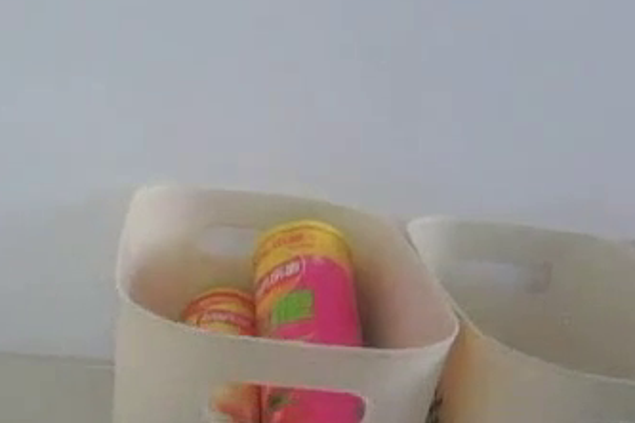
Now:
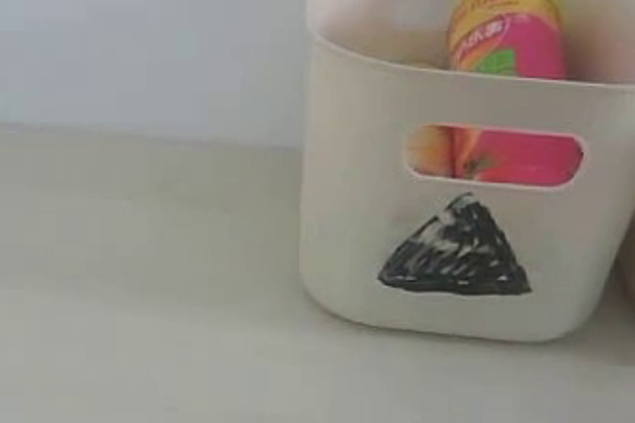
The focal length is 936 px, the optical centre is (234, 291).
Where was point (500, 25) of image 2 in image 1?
[298, 266]
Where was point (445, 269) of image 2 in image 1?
out of view
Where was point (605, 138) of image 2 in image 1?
[384, 393]
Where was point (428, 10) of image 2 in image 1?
[236, 241]
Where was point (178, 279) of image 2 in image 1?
out of view
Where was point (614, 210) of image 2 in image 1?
out of view
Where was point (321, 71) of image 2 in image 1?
[129, 327]
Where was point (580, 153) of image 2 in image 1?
[363, 406]
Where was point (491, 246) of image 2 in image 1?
out of view
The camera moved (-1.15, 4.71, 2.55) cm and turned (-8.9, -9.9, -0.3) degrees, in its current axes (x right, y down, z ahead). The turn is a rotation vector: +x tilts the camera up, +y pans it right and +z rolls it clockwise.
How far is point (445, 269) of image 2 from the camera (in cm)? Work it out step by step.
Same point in image 1: out of view, so can't triangulate
Estimated depth ~ 45.3 cm
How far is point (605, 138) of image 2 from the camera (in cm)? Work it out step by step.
Same point in image 1: (384, 393)
Lens distortion: small
Without the rotation = (384, 393) rotated by (8.9, 9.9, 0.3) degrees = (555, 249)
Shift in y = 249 - 138 = 111 px
Pixels from centre = 249 - 291 = -42 px
Depth = (focal length * move down - pixels from centre * move ahead) / shift = (936 * 4.71 - (-42) * 2.55) / 111 = (4408.56 - (-107.1)) / 111 = 4515.66 / 111 = 40.7 cm
